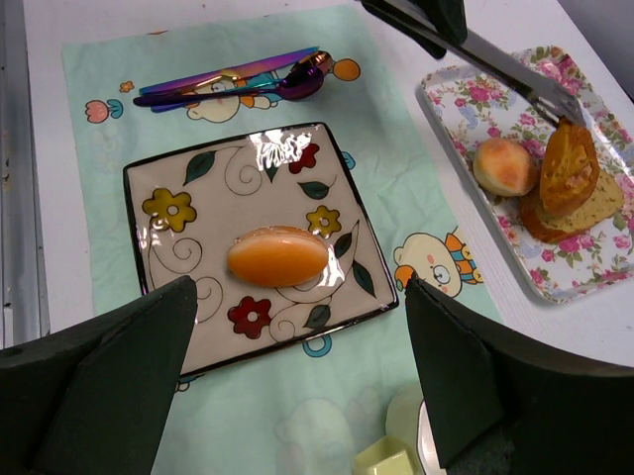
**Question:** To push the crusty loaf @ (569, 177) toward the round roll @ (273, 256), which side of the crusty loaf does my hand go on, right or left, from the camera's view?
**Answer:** Right.

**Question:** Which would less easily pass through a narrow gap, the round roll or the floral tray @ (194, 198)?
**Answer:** The floral tray.

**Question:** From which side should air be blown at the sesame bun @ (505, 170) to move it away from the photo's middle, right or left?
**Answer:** Left.

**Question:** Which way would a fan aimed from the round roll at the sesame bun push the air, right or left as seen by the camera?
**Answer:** Right.

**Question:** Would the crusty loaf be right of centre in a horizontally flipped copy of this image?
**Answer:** No.

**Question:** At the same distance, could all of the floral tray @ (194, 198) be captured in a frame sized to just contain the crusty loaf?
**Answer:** No.

